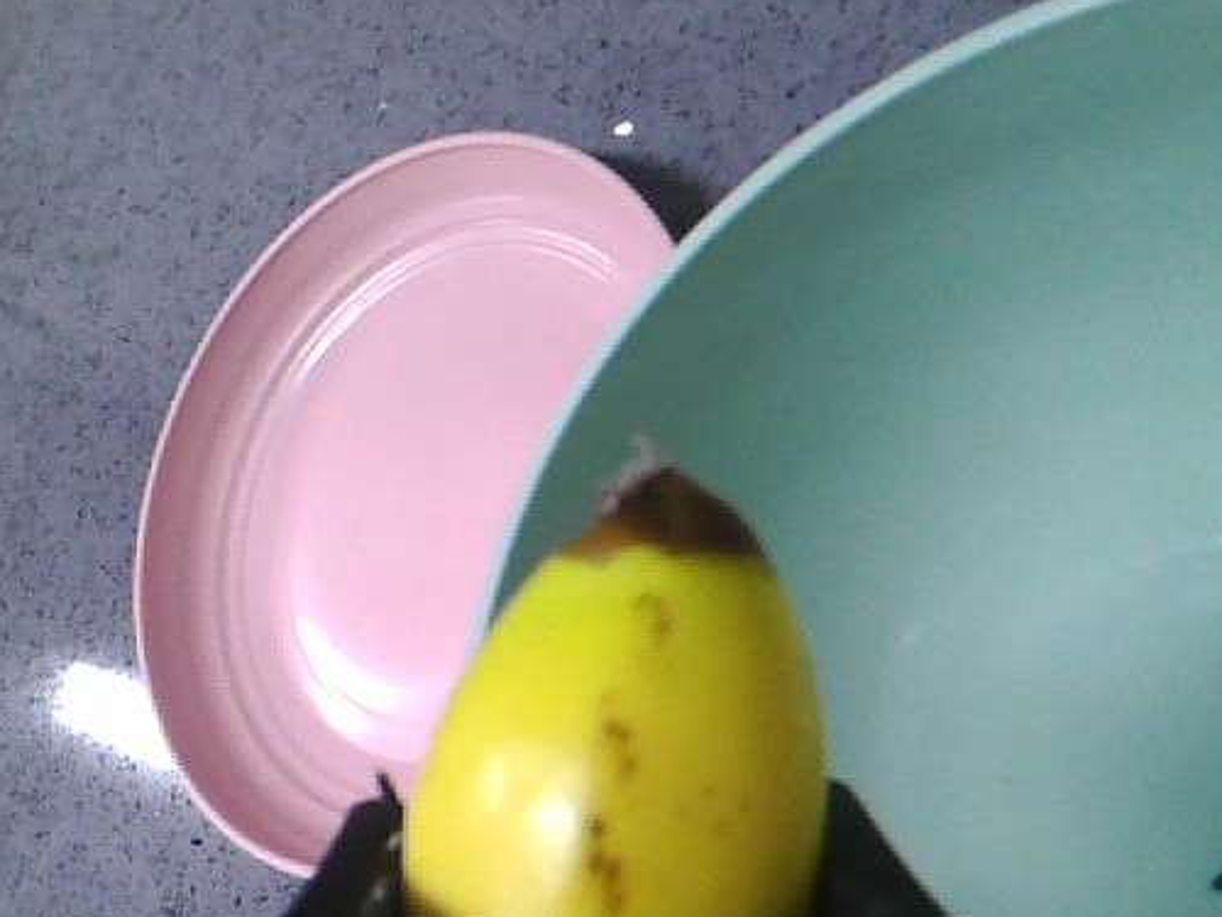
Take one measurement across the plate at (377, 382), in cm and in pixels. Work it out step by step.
Physical span ≈ 19.3 cm
Edge pixels: (195, 793), (513, 135)
Span in pixels = √((513 - 195)² + (793 - 135)²) = 731 px
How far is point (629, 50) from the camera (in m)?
0.33
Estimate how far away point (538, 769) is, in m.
0.09
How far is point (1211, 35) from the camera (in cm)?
15.5
